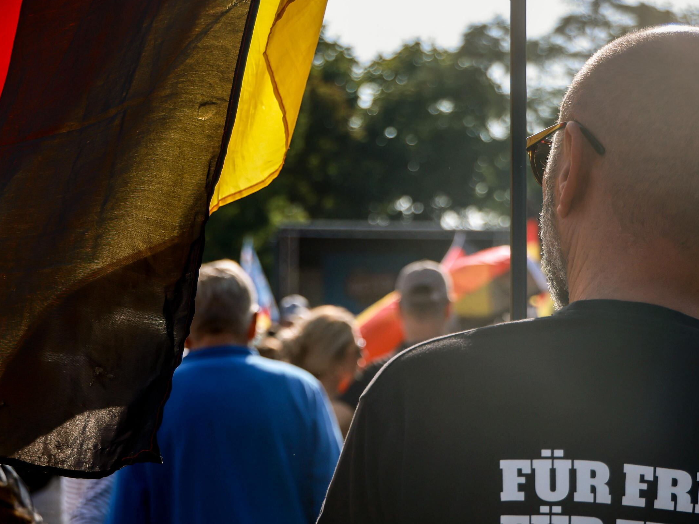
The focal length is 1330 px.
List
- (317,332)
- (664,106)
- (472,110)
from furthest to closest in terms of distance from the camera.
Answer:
1. (472,110)
2. (317,332)
3. (664,106)

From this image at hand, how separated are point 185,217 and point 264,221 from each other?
141 feet

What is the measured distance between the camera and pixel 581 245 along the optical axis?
1613 millimetres

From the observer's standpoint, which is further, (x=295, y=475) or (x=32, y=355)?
(x=295, y=475)

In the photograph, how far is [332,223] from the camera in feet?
130

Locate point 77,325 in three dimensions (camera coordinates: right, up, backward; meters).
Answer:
(-0.36, -0.09, -1.76)

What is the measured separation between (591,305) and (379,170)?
4947cm

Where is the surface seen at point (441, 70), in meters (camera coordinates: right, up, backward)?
(3.51, 7.26, -51.42)

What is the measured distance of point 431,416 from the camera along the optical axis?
1446 mm

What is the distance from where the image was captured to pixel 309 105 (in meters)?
48.9

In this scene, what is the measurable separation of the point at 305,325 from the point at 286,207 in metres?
46.5

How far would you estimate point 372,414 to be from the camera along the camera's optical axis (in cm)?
148

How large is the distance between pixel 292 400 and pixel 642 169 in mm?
2447

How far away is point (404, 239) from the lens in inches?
1064

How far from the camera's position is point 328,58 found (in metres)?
52.7

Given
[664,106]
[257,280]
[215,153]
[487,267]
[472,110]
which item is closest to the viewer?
[664,106]

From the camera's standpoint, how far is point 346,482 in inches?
58.3

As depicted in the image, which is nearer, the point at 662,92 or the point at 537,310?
the point at 662,92

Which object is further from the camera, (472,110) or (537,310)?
(472,110)

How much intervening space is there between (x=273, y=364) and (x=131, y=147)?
215 cm

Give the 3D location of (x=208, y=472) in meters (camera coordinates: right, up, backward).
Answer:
(-0.41, -0.61, -3.79)

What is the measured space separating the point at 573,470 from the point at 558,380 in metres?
0.10

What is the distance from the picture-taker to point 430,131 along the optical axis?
50886mm
